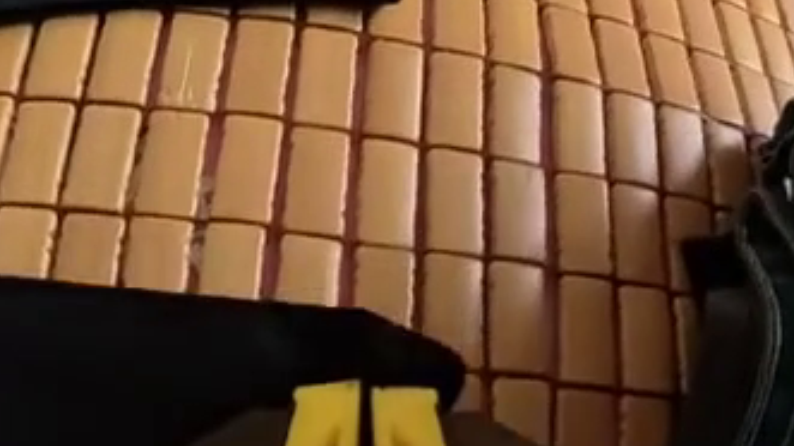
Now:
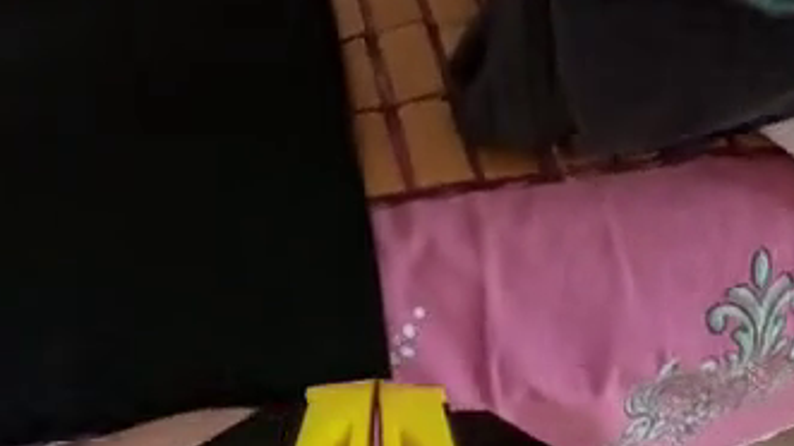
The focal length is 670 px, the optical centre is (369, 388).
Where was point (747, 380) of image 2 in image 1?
out of view
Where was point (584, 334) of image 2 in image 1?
out of view
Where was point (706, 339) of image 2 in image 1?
out of view
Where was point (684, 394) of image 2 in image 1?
out of view
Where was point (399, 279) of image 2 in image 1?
out of view
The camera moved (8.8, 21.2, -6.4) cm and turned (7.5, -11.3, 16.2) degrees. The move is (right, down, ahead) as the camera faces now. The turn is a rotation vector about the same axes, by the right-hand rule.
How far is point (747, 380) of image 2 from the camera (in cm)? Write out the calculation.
Match in image 1: out of view, so can't triangulate
Estimated depth ≈ 25.1 cm
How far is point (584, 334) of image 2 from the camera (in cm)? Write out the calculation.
Match in image 1: out of view, so can't triangulate
Estimated depth ≈ 22.3 cm
